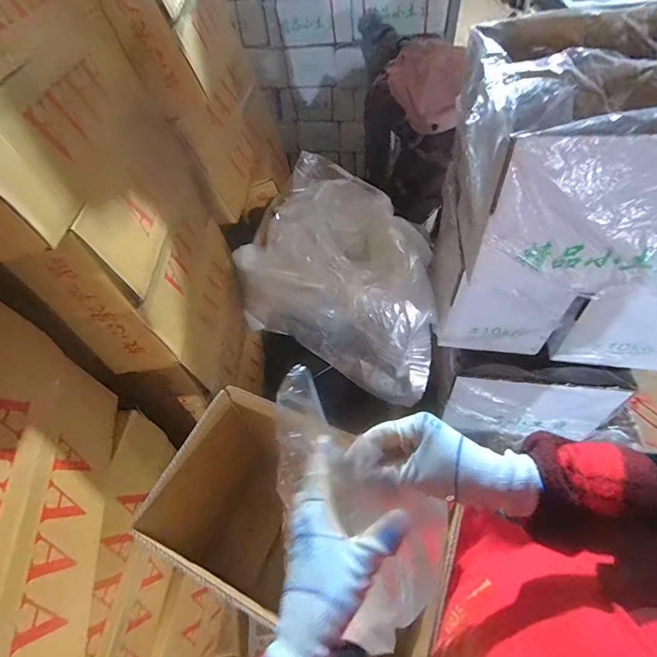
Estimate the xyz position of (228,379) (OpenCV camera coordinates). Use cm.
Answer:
(-24.1, 12.1, 90.8)

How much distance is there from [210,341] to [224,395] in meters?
0.229

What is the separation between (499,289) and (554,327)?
0.674 ft

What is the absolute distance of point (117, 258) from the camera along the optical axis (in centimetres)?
54.1

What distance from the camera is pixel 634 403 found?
162.4 cm

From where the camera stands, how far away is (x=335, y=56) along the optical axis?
5.995 ft

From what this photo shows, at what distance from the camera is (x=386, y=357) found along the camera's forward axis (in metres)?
1.021

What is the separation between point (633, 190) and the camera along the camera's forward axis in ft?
1.800

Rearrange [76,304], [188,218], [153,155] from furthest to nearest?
1. [188,218]
2. [153,155]
3. [76,304]

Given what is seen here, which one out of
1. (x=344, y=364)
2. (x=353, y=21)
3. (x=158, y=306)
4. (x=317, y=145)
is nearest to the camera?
(x=158, y=306)

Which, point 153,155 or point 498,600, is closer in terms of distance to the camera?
point 498,600

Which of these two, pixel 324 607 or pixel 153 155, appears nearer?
pixel 324 607

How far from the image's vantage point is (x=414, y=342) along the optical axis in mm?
994

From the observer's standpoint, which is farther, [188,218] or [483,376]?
[483,376]

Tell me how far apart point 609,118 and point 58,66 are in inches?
29.46

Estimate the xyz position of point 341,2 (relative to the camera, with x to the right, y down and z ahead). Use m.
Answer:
(0.061, -1.507, 1.708)

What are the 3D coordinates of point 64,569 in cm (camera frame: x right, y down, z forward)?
(-31.1, 28.3, 44.7)

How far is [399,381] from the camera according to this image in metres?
1.058

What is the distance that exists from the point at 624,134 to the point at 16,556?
0.863 m

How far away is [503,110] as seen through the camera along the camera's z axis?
0.554 m

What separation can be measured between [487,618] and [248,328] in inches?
34.93

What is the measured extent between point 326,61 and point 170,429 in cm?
189.7

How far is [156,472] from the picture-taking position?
2.221 feet
